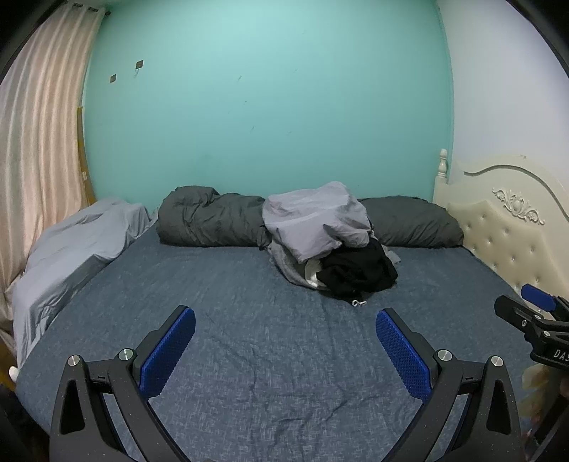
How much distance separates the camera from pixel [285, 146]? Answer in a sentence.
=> In this image, the depth of pixel [285, 146] is roughly 1207 millimeters.
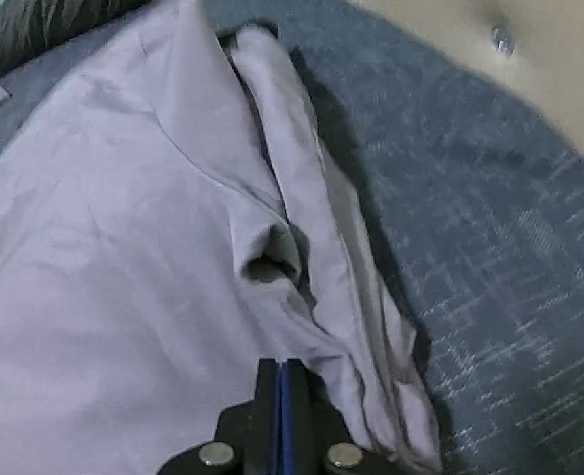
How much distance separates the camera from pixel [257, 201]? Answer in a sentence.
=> In this image, the depth of pixel [257, 201] is roughly 151 millimeters.
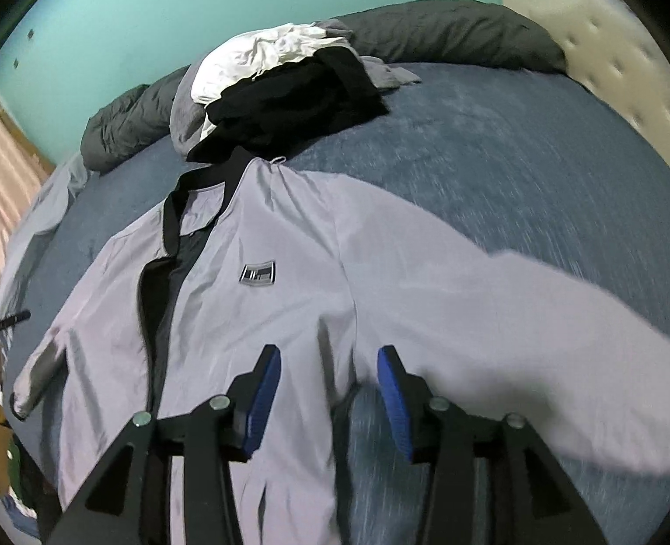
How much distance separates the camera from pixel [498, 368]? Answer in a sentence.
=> In this image, the depth of pixel [498, 368] is roughly 151 millimeters.
